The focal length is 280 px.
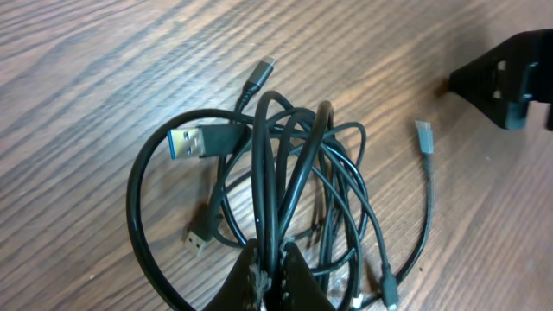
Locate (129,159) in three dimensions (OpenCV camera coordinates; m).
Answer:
(-0.089, 0.002, 0.169)

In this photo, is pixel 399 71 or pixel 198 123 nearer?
pixel 198 123

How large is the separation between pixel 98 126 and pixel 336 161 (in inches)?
5.97

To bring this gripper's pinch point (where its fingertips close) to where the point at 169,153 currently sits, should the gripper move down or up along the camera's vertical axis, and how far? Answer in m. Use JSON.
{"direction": "up", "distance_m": 0.035}

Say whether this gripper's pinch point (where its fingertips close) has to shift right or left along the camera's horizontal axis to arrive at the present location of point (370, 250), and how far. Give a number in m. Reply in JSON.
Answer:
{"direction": "right", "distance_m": 0.075}

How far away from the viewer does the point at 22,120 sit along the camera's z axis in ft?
0.501

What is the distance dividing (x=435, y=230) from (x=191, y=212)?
20.9 cm

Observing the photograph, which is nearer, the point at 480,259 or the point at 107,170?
the point at 107,170

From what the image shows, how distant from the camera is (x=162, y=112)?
17.8 cm

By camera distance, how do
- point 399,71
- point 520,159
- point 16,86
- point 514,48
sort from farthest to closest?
point 520,159 > point 399,71 > point 514,48 > point 16,86

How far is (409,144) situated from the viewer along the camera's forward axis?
0.245m

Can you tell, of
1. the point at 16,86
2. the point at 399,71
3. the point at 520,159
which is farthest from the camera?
the point at 520,159

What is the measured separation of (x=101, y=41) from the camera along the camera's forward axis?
16.9cm

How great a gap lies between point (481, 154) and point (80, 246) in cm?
33.9

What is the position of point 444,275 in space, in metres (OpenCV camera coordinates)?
(0.148, 0.105, 0.245)

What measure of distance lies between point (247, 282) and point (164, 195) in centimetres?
12.6

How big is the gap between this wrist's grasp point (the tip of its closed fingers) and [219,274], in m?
0.102

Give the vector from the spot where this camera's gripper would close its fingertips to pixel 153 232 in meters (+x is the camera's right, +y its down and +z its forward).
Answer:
(-0.074, 0.013, 0.075)

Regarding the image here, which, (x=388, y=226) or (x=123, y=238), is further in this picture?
(x=388, y=226)

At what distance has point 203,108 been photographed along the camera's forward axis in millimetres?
187

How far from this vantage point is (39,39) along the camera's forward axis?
0.521 ft

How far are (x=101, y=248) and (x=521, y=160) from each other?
0.389 m

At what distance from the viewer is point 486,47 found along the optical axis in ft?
0.959

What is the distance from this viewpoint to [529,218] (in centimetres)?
29.1

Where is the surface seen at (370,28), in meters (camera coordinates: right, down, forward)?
(0.080, -0.110, 0.241)

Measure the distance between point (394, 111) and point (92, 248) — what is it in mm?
241

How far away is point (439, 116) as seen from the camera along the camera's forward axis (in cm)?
26.0
